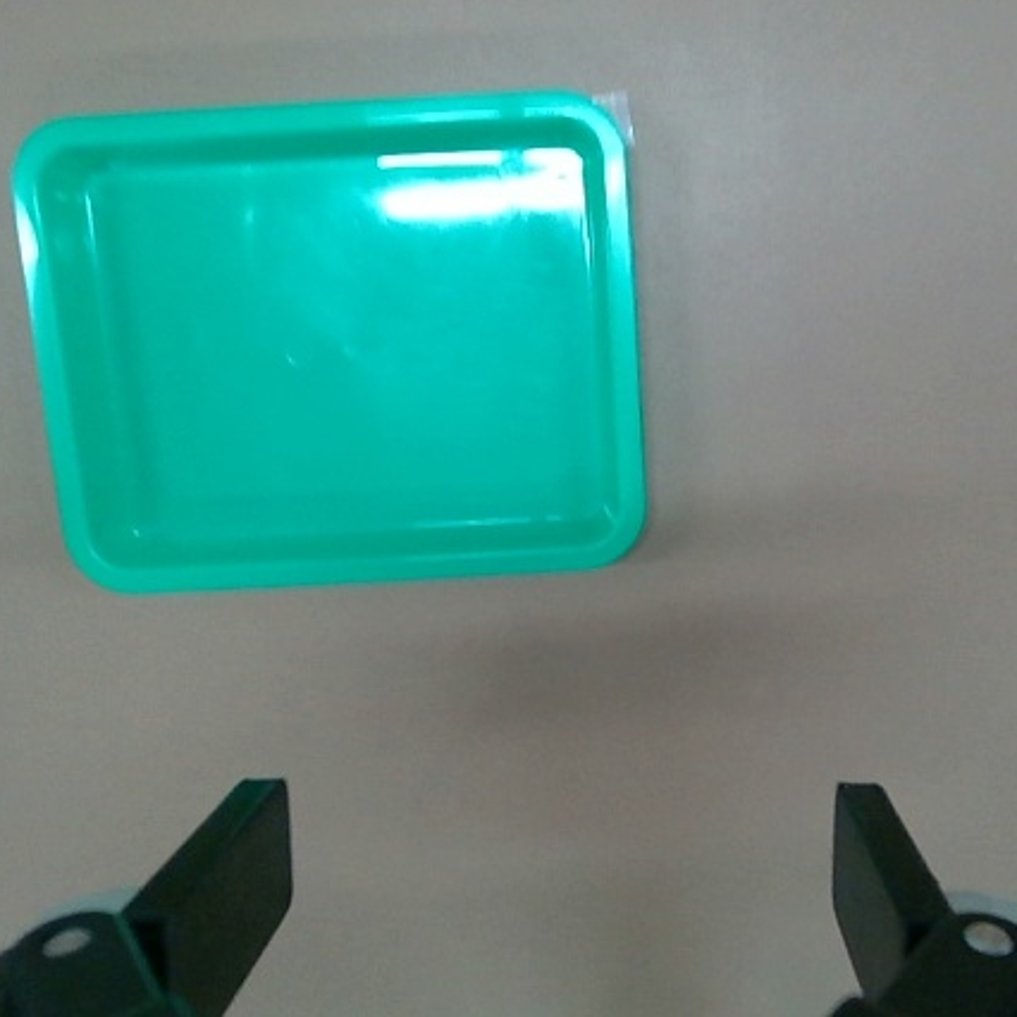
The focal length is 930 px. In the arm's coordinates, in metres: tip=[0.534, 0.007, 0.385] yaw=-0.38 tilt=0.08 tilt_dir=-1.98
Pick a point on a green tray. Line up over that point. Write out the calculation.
Green tray: at (330, 564)
Going straight down, the gripper lands at: (607, 454)
Error right in the picture ≈ -0.160 m
Error up in the picture ≈ -0.058 m
Picture right, in the arm's axes = (cos(yaw), sin(yaw)) = (cos(-0.38), sin(-0.38)) = (0.929, -0.371)
Picture up, in the arm's axes = (-sin(yaw), cos(yaw)) = (0.371, 0.929)
Move = error right × picture right + error up × picture up = -0.160 × (0.929, -0.371) + (-0.058) × (0.371, 0.929) = (-0.170, 0.005) m
Goal = tip + move = (0.534, 0.007) + (-0.170, 0.005) = (0.364, 0.012) m
Distance to move = √((-0.170)² + 0.005²) = 0.170 m
Already lined up (within 0.02 m)? 0.170 ≥ 0.02, so no
